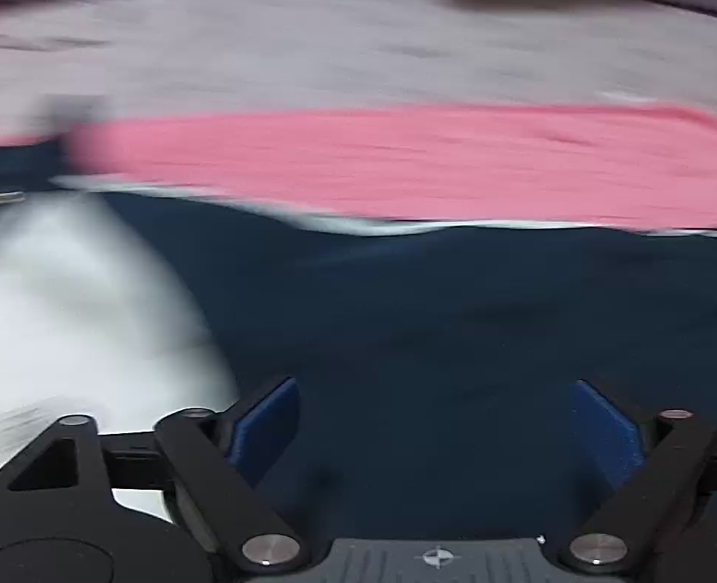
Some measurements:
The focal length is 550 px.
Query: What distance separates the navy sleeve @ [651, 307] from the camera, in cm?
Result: 23.7 centimetres
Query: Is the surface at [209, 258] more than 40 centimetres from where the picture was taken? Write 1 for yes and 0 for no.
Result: 0
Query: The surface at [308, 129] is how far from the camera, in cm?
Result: 41.5 centimetres
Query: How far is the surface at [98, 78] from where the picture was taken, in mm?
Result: 510 millimetres
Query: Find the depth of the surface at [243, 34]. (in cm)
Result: 58.1 centimetres
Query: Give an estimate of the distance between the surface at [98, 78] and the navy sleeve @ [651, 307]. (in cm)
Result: 54.5 centimetres
